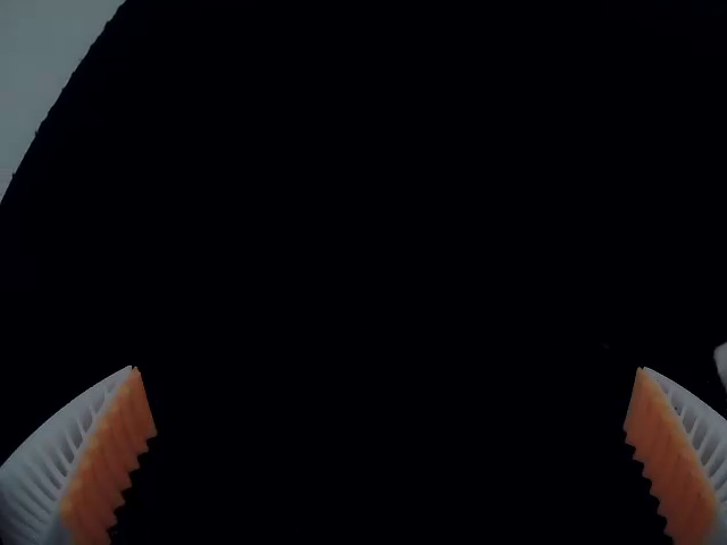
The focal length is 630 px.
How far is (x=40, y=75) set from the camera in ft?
1.194

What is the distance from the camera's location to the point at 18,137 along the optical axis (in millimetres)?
328

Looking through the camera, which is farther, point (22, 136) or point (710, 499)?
point (22, 136)

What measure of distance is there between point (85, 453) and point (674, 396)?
112mm

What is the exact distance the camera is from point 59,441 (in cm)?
9.4

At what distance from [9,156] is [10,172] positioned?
16 mm

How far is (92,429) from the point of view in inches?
3.89

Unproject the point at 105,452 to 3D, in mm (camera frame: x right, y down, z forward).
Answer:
(-54, 31, 100)

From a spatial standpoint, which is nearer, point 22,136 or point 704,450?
point 704,450

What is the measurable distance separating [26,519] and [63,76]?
0.383 meters

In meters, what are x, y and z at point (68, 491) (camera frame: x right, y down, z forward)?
(-0.056, 0.035, 0.087)

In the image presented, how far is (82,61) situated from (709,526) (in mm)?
437

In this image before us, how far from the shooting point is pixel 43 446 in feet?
0.299

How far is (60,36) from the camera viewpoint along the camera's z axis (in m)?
0.392

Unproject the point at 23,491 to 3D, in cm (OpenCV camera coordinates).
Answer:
(-6.4, 3.5, 8.2)

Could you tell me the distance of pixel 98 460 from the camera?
0.097m

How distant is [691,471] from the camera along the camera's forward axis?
9.6 centimetres

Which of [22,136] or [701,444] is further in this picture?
[22,136]

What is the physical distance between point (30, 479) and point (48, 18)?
48.2 centimetres

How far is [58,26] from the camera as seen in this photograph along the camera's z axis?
40.1 cm
